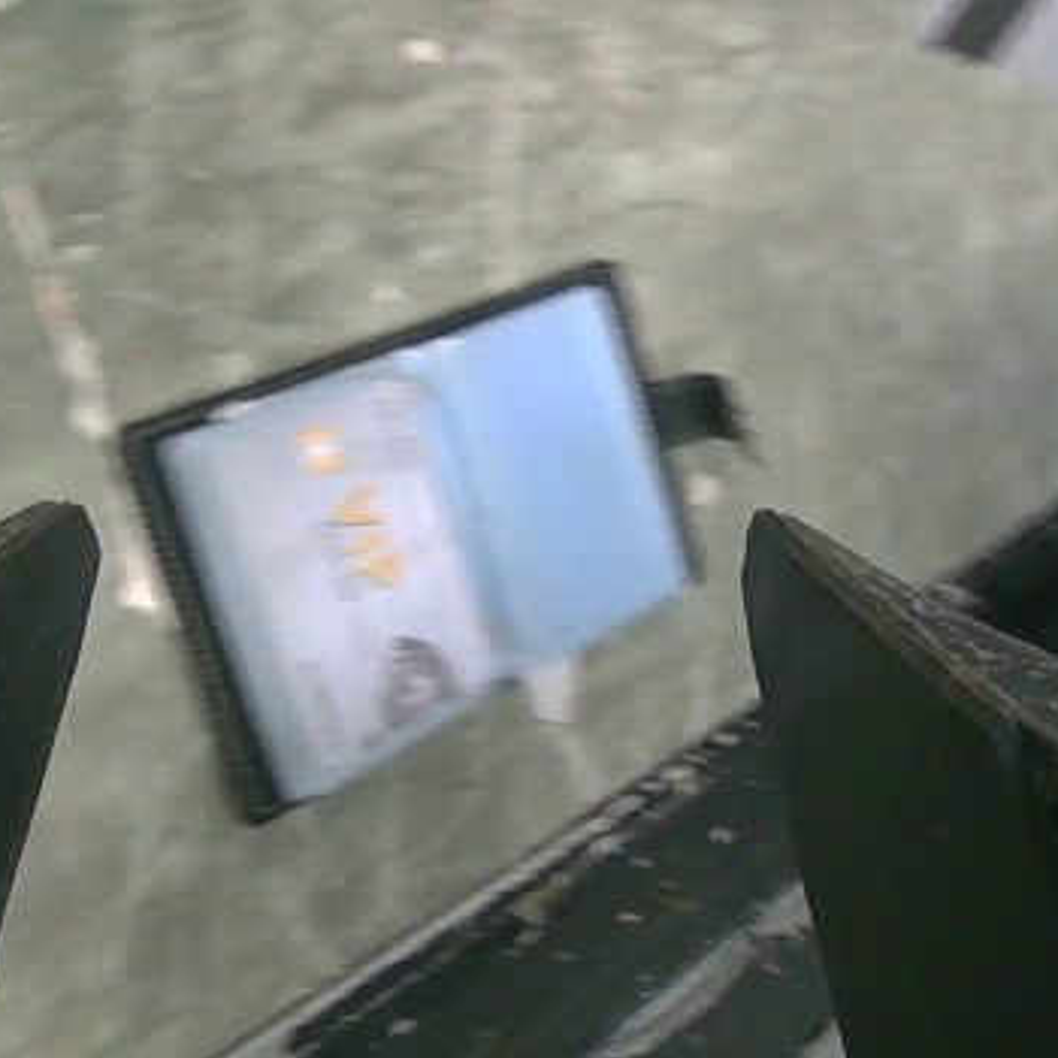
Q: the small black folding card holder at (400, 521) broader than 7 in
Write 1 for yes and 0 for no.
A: 0
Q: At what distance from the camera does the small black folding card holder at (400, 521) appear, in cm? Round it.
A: The small black folding card holder at (400, 521) sits about 30 cm away.
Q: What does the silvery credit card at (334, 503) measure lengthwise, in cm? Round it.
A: Around 9 cm, longest side.
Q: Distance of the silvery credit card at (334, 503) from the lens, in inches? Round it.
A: Around 12 in.
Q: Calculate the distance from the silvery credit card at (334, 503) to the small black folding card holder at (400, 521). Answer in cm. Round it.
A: Somewhere around 2 cm.
